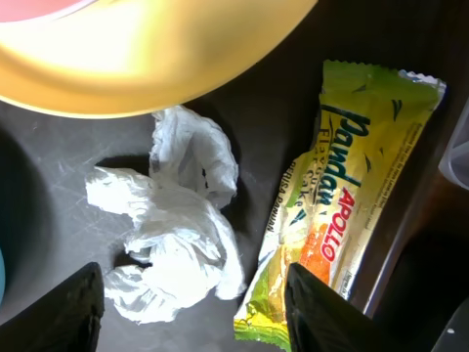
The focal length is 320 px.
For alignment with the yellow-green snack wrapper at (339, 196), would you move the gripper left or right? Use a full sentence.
To center on the yellow-green snack wrapper at (339, 196), the arm must translate right.
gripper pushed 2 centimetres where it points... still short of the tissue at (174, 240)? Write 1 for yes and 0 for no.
1
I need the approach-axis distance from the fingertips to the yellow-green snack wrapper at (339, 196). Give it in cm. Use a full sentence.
The yellow-green snack wrapper at (339, 196) lies ahead of the gripper tips, along the gripper axis, by 4.2 centimetres.
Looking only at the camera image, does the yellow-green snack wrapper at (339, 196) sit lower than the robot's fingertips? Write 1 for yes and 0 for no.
0.
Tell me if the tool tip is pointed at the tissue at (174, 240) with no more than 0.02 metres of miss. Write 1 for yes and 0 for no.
1
